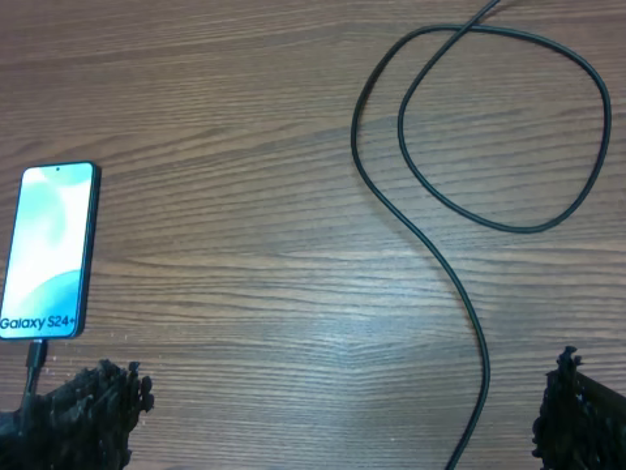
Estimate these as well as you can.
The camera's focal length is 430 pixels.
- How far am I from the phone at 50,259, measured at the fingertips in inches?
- 14.8 inches
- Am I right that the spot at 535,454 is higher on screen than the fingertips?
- no
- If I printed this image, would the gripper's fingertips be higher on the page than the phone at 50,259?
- no
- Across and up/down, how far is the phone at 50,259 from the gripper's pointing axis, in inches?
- left by 10.2 inches, down by 4.0 inches
